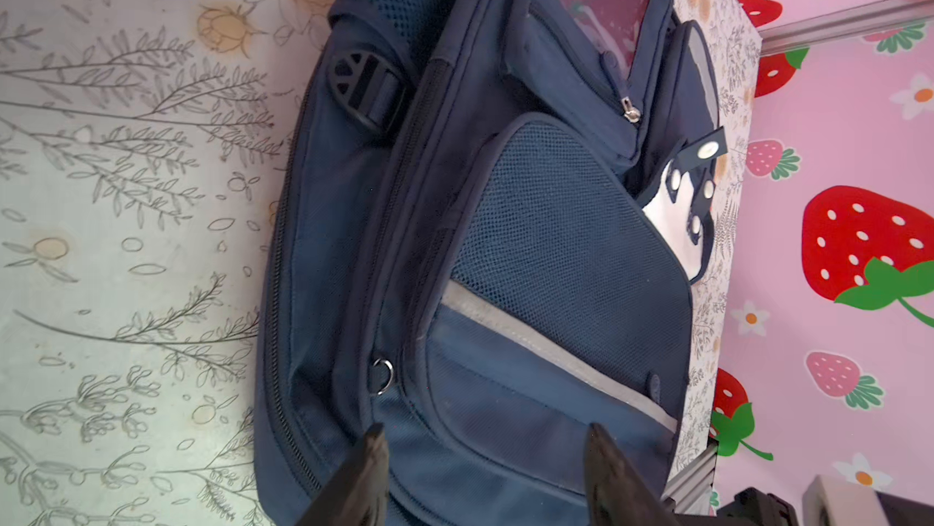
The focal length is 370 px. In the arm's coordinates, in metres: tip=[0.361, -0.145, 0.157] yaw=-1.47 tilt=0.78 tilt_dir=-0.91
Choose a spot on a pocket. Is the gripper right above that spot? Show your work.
Pocket: pixel (549, 347)
Going straight down, the gripper lands at: (370, 355)
Gap right in the image ≈ 0.083 m
Gap up in the image ≈ -0.011 m (measured in the arm's xy plane; from this camera angle, the point appears above the landing spot)
Image right, in the arm's axes = (cos(yaw), sin(yaw)) = (cos(-1.47), sin(-1.47)) = (0.101, -0.995)
Image up, in the arm's axes = (-sin(yaw), cos(yaw)) = (0.995, 0.101)
Move = gap right × image right + gap up × image up = 0.083 × (0.101, -0.995) + (-0.011) × (0.995, 0.101) = (-0.003, -0.084) m
Goal = tip + move = (0.361, -0.145) + (-0.003, -0.084) = (0.358, -0.229) m
Length of the move = √((-0.003)² + (-0.084)²) = 0.084 m
Lined up (within 0.02 m)? 0.084 ≥ 0.02, so no
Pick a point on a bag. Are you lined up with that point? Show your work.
Bag: pixel (476, 301)
Going straight down, the gripper lands at: (370, 355)
Gap right in the image ≈ 0.038 m
Gap up in the image ≈ 0.018 m
Image right, in the arm's axes = (cos(yaw), sin(yaw)) = (cos(-1.47), sin(-1.47)) = (0.101, -0.995)
Image up, in the arm's axes = (-sin(yaw), cos(yaw)) = (0.995, 0.101)
Move = gap right × image right + gap up × image up = 0.038 × (0.101, -0.995) + 0.018 × (0.995, 0.101) = (0.022, -0.036) m
Goal = tip + move = (0.361, -0.145) + (0.022, -0.036) = (0.383, -0.181) m
Length of the move = √(0.022² + (-0.036)²) = 0.042 m
Lined up (within 0.02 m)? 0.042 ≥ 0.02, so no
